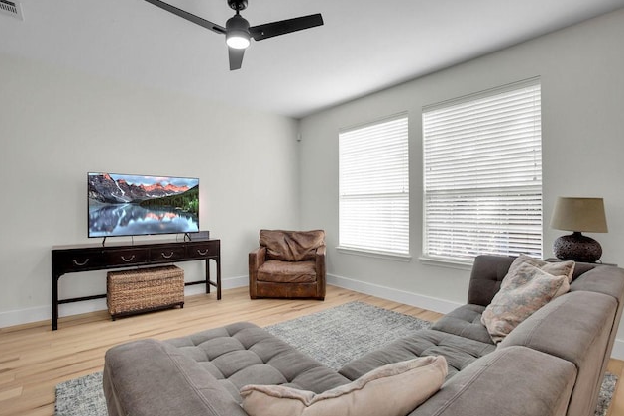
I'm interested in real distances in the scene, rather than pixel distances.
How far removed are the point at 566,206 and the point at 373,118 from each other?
2485 millimetres

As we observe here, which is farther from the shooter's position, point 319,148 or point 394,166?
point 319,148

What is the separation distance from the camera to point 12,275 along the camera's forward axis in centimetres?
324

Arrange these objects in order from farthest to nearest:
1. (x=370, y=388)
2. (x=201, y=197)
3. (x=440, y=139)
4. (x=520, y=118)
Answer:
(x=201, y=197), (x=440, y=139), (x=520, y=118), (x=370, y=388)

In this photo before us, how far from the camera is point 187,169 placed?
431 cm

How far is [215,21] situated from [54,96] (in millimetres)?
2153

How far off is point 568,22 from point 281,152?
3.76 meters

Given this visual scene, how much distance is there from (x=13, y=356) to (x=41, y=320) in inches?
34.7

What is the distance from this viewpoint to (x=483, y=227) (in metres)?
3.26

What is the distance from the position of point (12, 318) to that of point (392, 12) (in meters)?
4.55

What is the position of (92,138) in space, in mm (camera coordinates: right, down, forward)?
(-2493, -794, 3644)

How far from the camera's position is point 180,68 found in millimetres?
3480

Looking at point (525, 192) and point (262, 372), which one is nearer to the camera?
point (262, 372)

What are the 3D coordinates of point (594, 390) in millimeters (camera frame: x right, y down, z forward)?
(1197, 774, 1372)

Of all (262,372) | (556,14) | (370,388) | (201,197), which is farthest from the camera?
(201,197)

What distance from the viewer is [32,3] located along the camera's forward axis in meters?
2.35

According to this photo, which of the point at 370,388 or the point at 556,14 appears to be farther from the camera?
the point at 556,14

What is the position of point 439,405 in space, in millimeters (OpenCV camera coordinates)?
(268, 417, 683)

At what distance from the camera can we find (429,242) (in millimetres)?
3718

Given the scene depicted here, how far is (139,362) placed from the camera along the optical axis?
97 cm

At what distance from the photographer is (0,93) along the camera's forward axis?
317cm

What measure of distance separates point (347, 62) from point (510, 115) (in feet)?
5.51

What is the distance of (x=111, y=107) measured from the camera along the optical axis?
3.75m
